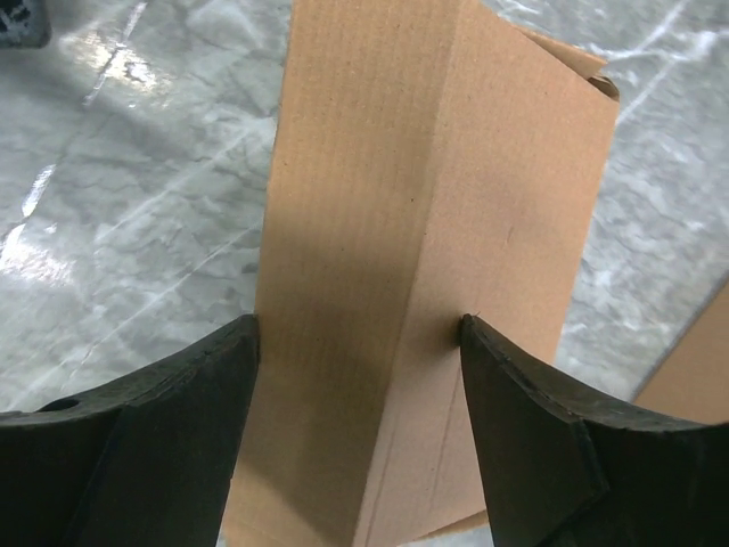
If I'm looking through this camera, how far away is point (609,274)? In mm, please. About 255 millimetres.
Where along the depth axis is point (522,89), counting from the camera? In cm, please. 13.5 centimetres or so.
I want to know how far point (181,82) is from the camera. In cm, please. Roughly 15.6 centimetres.
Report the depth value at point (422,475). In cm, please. Around 15.4 centimetres.
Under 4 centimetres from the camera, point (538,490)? no
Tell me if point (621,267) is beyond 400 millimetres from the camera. no
